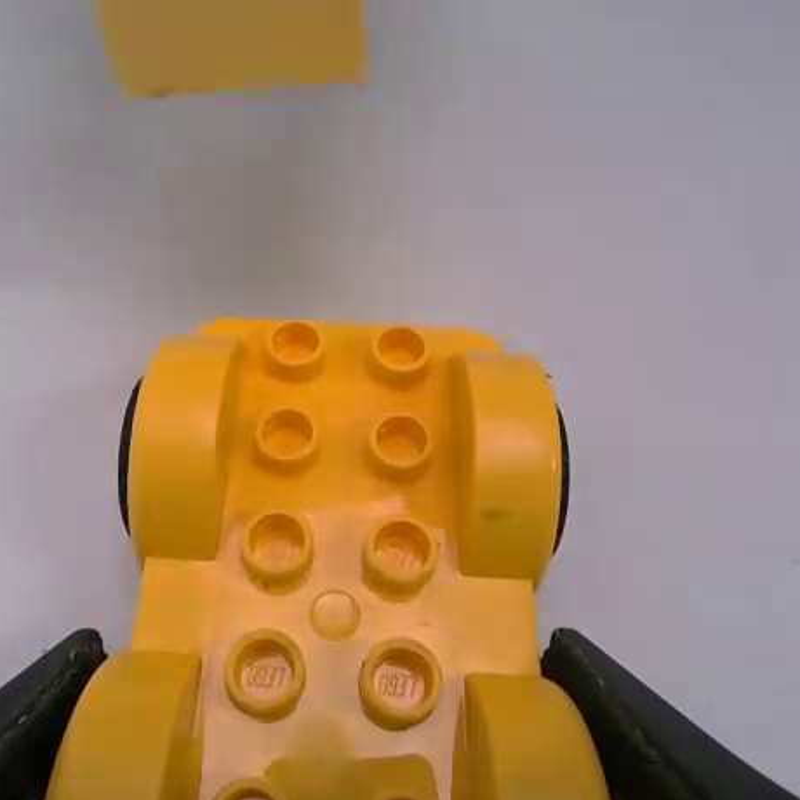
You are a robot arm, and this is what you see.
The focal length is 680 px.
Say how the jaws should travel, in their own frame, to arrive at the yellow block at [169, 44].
left 20 mm; up 79 mm; forward 32 mm

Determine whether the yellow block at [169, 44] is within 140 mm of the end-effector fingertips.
yes

